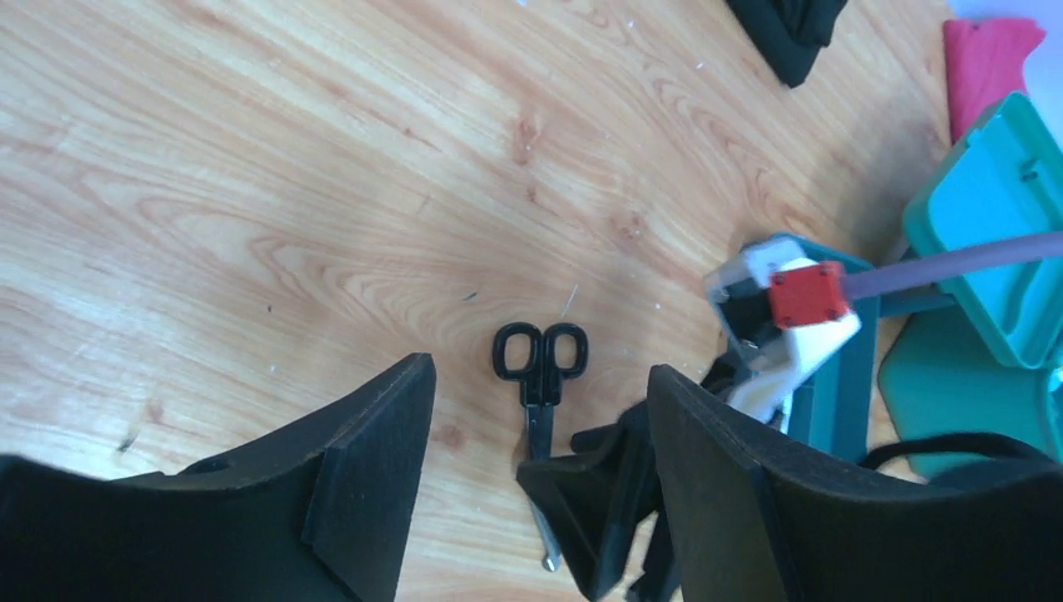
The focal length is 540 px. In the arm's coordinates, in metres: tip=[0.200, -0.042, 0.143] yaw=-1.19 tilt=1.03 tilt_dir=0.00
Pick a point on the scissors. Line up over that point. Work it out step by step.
Scissors: pixel (540, 376)
Going straight down, the gripper lands at: (394, 351)
Error right in the picture ≈ 0.085 m
Error up in the picture ≈ -0.015 m
Picture right, in the arm's axes = (cos(yaw), sin(yaw)) = (cos(-1.19), sin(-1.19)) = (0.372, -0.928)
Picture up, in the arm's axes = (-sin(yaw), cos(yaw)) = (0.928, 0.372)
Move = error right × picture right + error up × picture up = 0.085 × (0.372, -0.928) + (-0.015) × (0.928, 0.372) = (0.018, -0.084) m
Target = tip + move = (0.200, -0.042) + (0.018, -0.084) = (0.218, -0.126) m
Distance to move = √(0.018² + (-0.084)²) = 0.086 m
Already lined up (within 0.02 m)? 0.086 ≥ 0.02, so no
